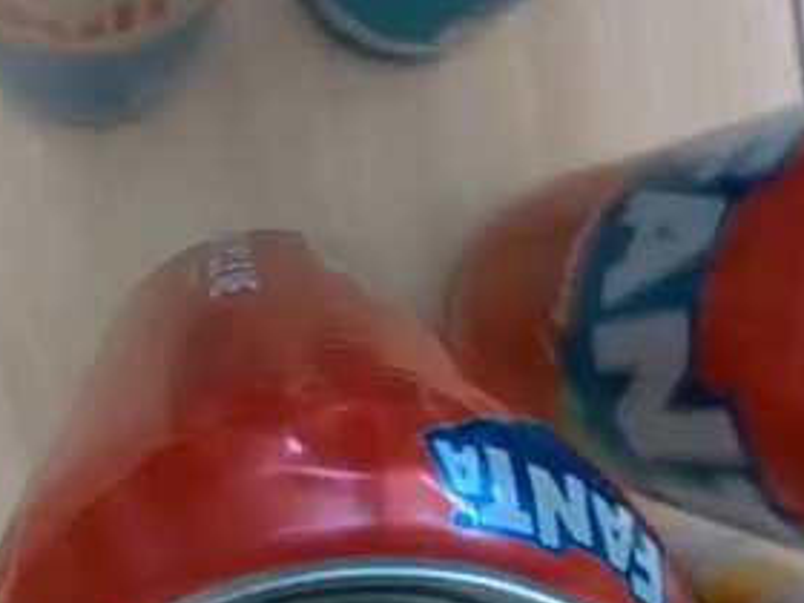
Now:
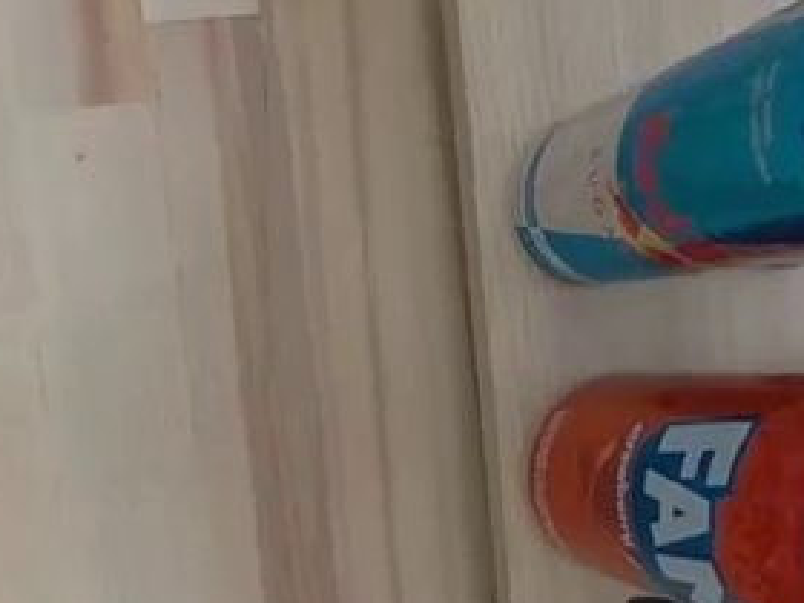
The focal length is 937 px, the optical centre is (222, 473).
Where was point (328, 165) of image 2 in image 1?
out of view
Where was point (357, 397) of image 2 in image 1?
out of view
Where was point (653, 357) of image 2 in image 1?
[238, 222]
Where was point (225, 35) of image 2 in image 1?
out of view
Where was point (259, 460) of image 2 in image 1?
out of view
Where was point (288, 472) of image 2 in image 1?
out of view
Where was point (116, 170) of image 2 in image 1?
out of view
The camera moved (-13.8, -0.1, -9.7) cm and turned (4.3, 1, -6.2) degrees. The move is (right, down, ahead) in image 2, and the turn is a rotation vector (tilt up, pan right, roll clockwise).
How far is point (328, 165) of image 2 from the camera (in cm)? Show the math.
In image 1: out of view, so can't triangulate
Depth ≈ 33.1 cm
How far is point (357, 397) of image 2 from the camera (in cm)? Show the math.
In image 1: out of view, so can't triangulate
Depth ≈ 34.2 cm
